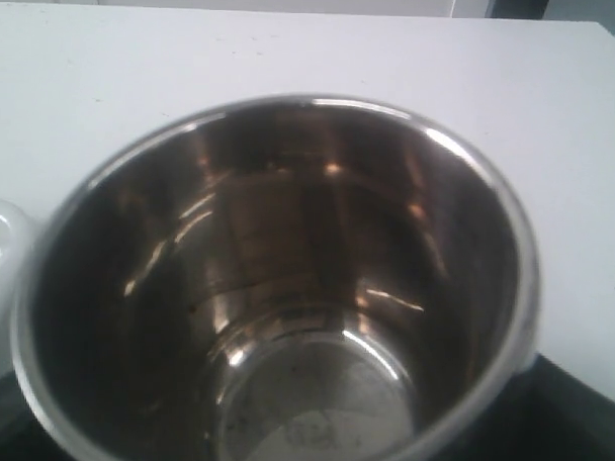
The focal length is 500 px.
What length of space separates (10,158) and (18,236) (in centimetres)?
5.9

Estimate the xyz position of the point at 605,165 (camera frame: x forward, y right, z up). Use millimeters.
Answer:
(230, 137, 30)

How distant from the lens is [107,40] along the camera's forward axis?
12.42 inches

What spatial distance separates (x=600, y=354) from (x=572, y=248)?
4.7 centimetres

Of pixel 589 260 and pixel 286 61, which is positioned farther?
pixel 286 61

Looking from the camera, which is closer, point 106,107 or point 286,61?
point 106,107

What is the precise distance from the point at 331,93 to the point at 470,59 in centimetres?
10.1

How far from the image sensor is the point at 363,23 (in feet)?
1.141

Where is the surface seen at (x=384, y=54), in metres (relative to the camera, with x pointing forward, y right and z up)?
(0.313, 0.049, 0.112)

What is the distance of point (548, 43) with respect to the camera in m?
0.329

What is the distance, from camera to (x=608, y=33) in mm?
344

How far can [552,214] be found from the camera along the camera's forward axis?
0.205 metres

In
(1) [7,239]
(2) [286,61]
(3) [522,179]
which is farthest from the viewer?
(2) [286,61]

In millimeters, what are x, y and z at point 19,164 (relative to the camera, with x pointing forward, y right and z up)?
(219, -126, 29)

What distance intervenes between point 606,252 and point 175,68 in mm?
238

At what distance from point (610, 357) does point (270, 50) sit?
249 millimetres

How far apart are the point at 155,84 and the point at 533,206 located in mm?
204

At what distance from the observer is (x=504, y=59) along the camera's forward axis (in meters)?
0.311

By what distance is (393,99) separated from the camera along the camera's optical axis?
271mm

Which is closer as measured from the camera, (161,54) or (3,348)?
(3,348)

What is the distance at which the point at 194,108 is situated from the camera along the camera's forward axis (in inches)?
10.17

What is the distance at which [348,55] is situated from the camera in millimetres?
310

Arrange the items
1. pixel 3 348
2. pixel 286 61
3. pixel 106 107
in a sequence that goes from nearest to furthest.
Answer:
1. pixel 3 348
2. pixel 106 107
3. pixel 286 61
